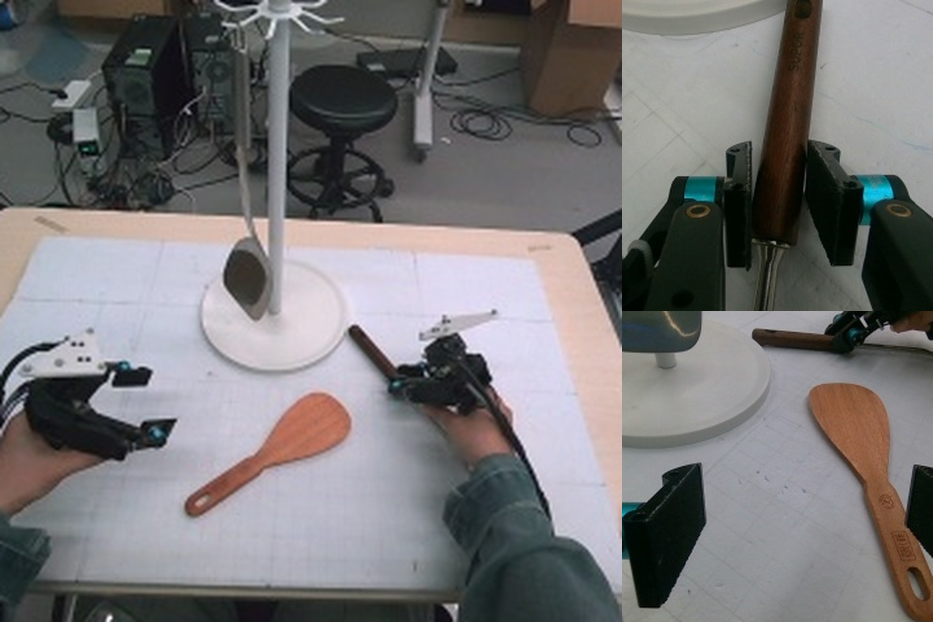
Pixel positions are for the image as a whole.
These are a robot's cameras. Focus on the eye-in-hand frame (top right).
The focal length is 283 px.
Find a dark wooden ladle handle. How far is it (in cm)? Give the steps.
Pixel: (791, 110)
Opposite edges: (767, 117), (808, 122)
Size in the image = sqrt((808 - 767)**2 + (122 - 117)**2) = 41 px
Physical size ~ 1.4 cm
Depth = focal length * physical size / size in the image = 283 * 1.4 / 41 = 9.7 cm
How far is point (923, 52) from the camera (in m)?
0.129
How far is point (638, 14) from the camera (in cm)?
15.2
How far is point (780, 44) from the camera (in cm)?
11.3
